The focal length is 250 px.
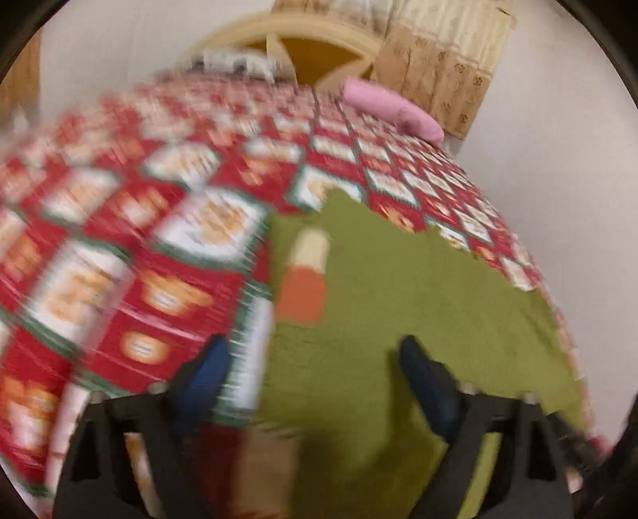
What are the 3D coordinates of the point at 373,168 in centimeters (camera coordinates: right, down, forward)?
(10.8, -18.0, 38.6)

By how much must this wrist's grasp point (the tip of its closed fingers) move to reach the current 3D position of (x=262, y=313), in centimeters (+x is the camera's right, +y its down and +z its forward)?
(-3.0, -1.0, 1.6)

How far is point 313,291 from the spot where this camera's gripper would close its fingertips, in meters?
0.029

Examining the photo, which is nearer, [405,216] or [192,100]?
[405,216]

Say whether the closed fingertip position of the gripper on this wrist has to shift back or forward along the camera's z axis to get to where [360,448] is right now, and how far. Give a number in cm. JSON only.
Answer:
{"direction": "back", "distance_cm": 3.4}

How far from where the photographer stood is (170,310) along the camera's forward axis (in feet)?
0.418

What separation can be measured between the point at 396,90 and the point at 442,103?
12.78 inches

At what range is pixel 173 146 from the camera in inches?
9.91

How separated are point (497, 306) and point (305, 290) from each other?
235 millimetres

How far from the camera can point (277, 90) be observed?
781mm

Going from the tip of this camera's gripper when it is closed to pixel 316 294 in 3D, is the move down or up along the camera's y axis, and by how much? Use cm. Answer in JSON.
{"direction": "up", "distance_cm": 2.2}

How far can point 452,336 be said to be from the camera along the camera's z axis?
0.163 metres

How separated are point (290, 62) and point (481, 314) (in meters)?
1.589

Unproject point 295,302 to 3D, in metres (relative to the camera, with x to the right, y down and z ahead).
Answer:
(-0.009, 0.017, 0.143)

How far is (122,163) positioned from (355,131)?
54.6 centimetres

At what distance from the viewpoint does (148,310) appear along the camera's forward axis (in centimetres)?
12.2

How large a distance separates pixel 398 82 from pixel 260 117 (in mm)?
1242

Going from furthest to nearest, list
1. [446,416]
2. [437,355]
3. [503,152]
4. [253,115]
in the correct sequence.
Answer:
1. [503,152]
2. [253,115]
3. [437,355]
4. [446,416]

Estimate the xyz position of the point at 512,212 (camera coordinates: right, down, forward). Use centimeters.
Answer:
(151.0, -45.3, 132.3)

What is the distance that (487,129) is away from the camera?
1.227m

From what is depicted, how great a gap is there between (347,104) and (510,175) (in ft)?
5.015

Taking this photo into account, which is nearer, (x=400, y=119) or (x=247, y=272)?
(x=247, y=272)

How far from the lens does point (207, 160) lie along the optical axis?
25.3 cm

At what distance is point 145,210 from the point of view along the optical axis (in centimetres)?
17.5

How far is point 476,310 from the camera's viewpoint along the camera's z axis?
20.1 centimetres

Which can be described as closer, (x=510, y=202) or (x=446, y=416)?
(x=446, y=416)

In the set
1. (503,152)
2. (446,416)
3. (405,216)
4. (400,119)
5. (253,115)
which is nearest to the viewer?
(446,416)
